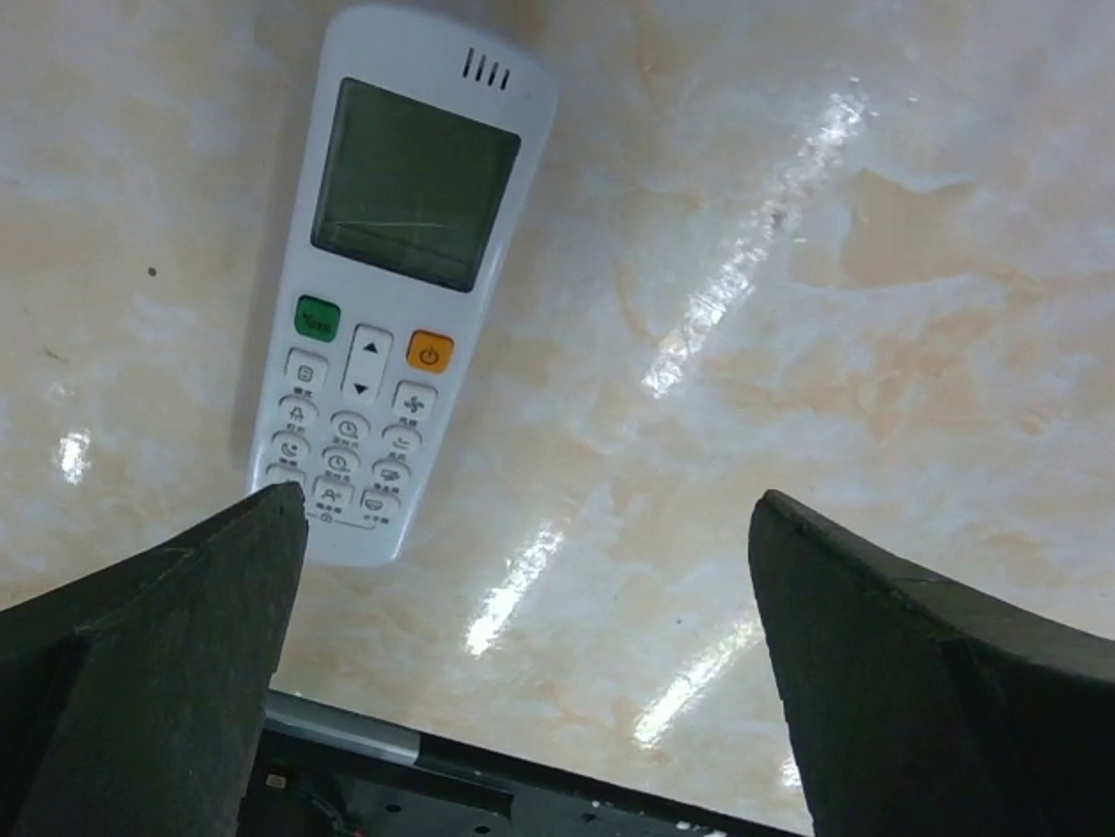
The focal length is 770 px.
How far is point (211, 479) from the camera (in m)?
0.228
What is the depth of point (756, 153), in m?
0.174
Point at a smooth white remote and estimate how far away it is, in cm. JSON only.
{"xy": [436, 100], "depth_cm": 14.8}
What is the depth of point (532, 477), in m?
0.229
